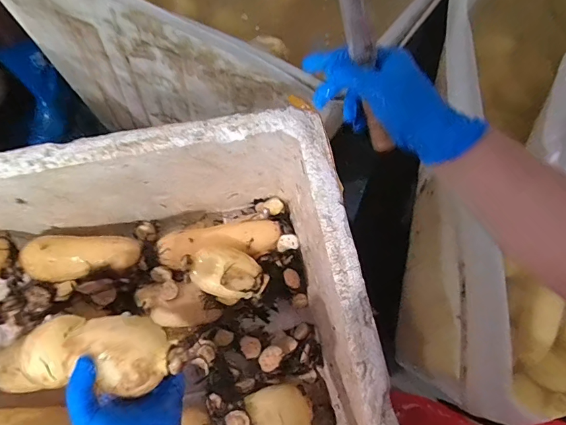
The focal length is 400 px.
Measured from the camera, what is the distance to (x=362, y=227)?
51.96 inches

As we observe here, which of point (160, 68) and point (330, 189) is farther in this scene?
point (160, 68)

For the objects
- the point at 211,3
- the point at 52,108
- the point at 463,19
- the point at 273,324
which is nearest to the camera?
the point at 273,324

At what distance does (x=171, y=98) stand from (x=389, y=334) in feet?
3.08

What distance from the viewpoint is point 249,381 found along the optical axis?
60.0 cm

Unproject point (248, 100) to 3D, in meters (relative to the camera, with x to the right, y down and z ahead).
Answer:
(-0.070, -0.232, 0.819)

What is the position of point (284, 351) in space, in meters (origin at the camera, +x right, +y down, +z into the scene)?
(0.002, 0.221, 0.630)

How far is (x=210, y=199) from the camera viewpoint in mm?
637

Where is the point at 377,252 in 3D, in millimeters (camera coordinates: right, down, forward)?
(310, 131, 1298)

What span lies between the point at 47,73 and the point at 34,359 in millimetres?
1105

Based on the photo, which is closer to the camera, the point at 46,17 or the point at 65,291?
the point at 65,291

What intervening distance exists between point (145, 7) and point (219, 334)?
22.44 inches

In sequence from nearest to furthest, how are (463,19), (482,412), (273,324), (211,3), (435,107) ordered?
(435,107) < (482,412) < (273,324) < (463,19) < (211,3)

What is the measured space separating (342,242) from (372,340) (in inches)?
3.99

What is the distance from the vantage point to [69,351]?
381mm

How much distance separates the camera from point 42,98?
4.083ft

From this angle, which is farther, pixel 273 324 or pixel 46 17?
pixel 46 17

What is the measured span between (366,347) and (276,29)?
3.176 feet

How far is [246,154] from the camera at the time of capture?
1.638ft

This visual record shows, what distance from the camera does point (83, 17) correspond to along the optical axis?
2.510ft

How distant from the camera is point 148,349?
363mm

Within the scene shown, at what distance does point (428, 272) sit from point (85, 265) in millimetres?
681

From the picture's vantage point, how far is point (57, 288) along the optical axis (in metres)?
0.58
